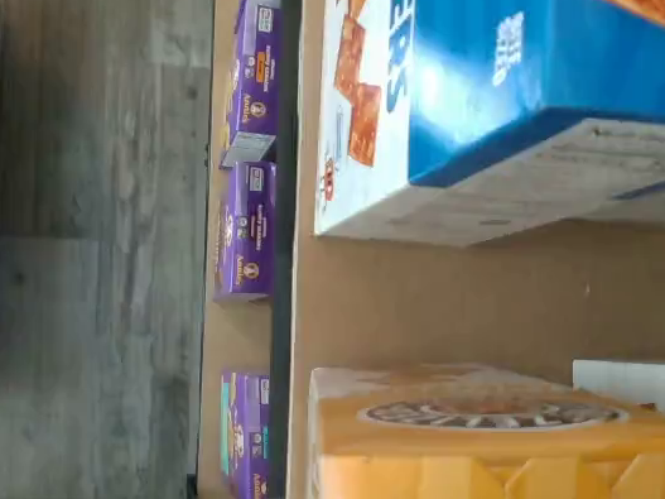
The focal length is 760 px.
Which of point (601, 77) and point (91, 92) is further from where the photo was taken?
point (91, 92)

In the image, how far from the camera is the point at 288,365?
375 mm

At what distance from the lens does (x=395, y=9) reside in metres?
0.240

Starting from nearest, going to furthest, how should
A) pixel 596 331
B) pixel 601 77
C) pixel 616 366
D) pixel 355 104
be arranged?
pixel 601 77 → pixel 355 104 → pixel 616 366 → pixel 596 331

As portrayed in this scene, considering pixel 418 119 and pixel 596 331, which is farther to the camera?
pixel 596 331

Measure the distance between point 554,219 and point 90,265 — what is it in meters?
0.868

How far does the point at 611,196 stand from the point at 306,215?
15.6cm

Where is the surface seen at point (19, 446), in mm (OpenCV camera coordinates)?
(-405, 255, 988)

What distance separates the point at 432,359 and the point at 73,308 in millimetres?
777

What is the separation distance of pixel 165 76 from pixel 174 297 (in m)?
0.311

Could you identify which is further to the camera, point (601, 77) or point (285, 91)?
point (285, 91)

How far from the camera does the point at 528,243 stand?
0.370 meters

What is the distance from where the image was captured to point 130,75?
1074mm

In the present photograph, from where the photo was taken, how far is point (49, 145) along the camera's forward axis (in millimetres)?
1039

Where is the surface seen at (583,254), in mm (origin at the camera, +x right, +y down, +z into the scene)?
(124, 3, 376)

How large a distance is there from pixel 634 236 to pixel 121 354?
0.794 metres

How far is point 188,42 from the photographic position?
109.9 cm

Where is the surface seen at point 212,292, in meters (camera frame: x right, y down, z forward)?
(-0.157, 0.056, 0.992)

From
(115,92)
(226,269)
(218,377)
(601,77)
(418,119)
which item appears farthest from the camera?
(115,92)

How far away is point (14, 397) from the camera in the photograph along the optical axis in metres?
0.993

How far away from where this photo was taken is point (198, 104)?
1092 millimetres

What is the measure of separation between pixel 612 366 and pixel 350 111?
163 mm

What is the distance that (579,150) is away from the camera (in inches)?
6.69
